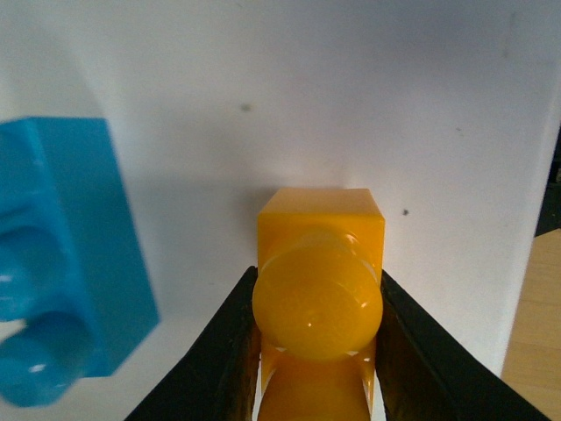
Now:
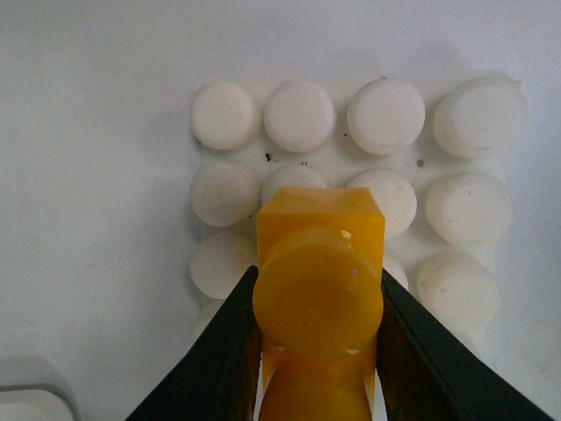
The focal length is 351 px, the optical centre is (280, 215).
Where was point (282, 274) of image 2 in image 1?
moved
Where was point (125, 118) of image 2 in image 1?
out of view
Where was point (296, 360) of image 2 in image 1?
moved
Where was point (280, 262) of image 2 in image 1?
moved
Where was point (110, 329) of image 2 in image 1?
out of view
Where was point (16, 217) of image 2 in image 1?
out of view
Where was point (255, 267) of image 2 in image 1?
on the gripper
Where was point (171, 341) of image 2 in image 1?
out of view
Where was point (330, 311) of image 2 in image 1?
moved
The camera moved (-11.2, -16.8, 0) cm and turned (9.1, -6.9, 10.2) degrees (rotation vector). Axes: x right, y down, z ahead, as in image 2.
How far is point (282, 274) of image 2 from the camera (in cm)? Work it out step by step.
In image 1: it moved, so can't triangulate
Estimated depth ≈ 7.2 cm
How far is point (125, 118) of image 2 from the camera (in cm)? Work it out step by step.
In image 1: out of view, so can't triangulate
Estimated depth ≈ 17.4 cm
